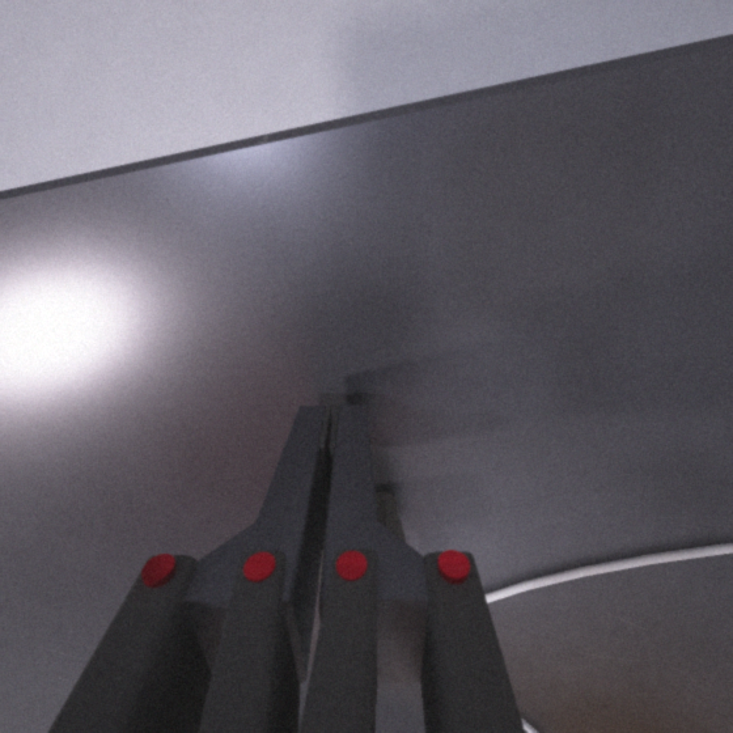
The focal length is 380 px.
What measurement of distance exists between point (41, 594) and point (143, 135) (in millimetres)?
715

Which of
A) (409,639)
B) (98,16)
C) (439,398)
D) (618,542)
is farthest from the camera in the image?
(98,16)

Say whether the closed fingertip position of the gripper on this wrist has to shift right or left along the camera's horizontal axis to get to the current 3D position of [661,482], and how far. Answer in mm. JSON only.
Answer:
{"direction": "right", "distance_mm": 102}

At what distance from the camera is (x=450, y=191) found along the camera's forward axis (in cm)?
8.5

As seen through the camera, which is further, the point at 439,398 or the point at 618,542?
the point at 618,542

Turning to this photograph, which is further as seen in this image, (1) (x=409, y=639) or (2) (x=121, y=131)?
(2) (x=121, y=131)

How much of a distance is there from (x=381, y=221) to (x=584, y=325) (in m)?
0.06

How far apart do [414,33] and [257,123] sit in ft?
0.90

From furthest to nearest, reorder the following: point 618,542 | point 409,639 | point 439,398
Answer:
point 618,542 > point 439,398 > point 409,639

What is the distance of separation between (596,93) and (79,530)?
202 mm

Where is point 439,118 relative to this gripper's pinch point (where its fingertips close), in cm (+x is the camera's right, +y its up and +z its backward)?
(2.4, 7.2, 2.7)

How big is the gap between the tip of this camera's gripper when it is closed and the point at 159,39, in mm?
761

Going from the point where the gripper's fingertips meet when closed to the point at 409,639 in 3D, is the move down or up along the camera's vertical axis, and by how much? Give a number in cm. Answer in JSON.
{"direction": "down", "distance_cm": 2.2}

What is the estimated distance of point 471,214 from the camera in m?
0.09

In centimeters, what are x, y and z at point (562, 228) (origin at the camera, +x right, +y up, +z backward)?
(4.5, 3.2, -8.7)

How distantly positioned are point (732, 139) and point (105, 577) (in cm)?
23.6

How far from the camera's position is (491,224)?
87mm

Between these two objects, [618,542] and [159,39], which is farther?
[159,39]

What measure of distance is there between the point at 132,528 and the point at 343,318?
114 mm

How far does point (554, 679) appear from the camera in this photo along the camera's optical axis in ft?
0.58

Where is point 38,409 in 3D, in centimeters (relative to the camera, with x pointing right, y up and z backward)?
(-10.0, -1.3, -11.6)

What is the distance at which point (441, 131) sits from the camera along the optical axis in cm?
7.9

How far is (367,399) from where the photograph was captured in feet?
0.36

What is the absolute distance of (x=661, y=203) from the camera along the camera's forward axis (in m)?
0.08

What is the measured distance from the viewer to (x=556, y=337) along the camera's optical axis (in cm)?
9.9

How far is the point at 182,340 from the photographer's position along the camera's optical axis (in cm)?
10.4

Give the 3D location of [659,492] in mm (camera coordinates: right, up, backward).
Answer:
(94, -40, -122)
